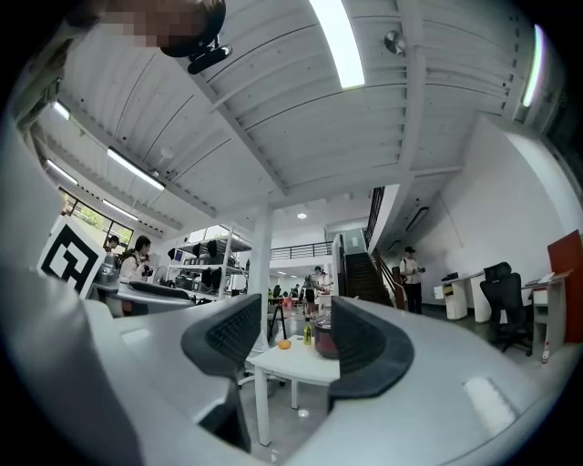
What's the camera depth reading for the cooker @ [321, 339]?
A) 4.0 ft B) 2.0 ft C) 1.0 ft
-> B
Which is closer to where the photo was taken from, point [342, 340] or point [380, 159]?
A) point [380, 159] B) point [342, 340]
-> B
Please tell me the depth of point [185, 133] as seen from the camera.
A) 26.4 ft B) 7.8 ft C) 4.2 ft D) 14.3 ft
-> C
